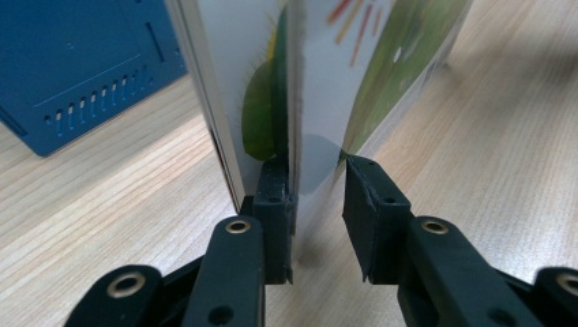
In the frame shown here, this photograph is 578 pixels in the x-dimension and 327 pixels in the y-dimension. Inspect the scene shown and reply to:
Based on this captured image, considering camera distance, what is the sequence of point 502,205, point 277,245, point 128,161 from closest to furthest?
point 277,245, point 502,205, point 128,161

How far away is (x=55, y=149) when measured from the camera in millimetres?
161

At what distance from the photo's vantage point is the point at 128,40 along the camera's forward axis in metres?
0.165

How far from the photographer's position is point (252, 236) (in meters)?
0.065

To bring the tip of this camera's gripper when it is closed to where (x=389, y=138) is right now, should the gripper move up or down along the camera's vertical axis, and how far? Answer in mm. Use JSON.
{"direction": "up", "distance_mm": 21}

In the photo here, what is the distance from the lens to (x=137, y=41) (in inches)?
6.65

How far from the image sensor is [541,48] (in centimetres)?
21.4

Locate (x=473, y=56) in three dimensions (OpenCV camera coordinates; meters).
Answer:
(0.133, -0.077, 0.211)

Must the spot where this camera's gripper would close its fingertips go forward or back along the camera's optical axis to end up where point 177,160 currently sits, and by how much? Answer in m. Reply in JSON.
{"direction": "forward", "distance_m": 0.043}

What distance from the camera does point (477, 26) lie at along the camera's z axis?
0.785 ft

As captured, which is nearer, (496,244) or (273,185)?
(273,185)

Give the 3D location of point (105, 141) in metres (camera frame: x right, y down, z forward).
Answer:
(-0.104, -0.013, 0.167)

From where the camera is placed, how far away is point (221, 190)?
0.470 ft

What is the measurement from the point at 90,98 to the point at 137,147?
38 millimetres

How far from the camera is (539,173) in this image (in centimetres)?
14.2

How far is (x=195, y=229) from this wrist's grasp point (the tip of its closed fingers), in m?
0.058

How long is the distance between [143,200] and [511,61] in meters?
0.250

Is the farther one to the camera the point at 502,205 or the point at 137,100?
the point at 137,100

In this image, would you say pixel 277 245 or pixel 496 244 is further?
pixel 496 244

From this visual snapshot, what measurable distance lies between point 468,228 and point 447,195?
0.017m

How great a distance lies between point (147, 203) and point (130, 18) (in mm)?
102

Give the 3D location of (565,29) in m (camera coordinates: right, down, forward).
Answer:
(0.215, -0.105, 0.230)

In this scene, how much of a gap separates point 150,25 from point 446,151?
0.589 ft

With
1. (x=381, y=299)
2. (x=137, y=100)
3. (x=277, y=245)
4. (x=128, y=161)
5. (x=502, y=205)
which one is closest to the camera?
(x=277, y=245)

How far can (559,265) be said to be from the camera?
0.374ft

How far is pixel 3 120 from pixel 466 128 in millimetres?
234

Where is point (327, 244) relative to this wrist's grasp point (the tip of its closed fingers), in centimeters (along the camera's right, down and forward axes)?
(0.7, 2.6, 1.0)
